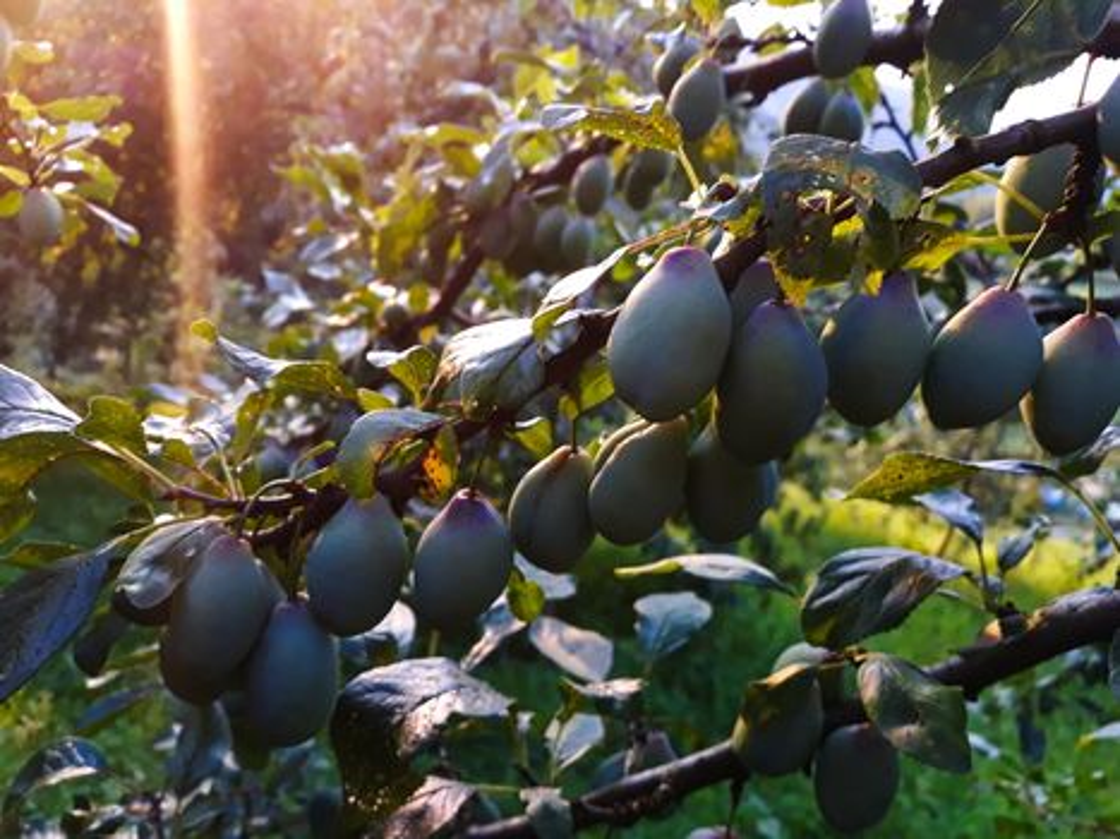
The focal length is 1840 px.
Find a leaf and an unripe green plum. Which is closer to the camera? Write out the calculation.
Leaf: pixel (931, 475), depth ~ 54.0 cm
Unripe green plum: pixel (670, 336), depth ~ 42.1 cm
Comparison: 42.1 < 54.0
Closer: unripe green plum
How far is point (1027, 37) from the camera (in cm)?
41.2
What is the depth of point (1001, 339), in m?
0.451
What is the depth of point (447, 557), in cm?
47.2
